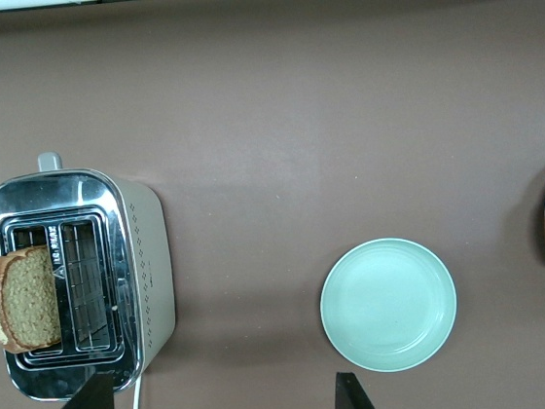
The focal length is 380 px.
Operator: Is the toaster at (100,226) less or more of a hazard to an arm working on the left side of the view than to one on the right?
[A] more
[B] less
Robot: A
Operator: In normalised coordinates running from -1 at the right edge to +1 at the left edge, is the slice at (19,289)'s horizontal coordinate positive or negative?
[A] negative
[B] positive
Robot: B
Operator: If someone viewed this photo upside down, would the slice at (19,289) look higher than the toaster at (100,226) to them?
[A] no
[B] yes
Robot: B
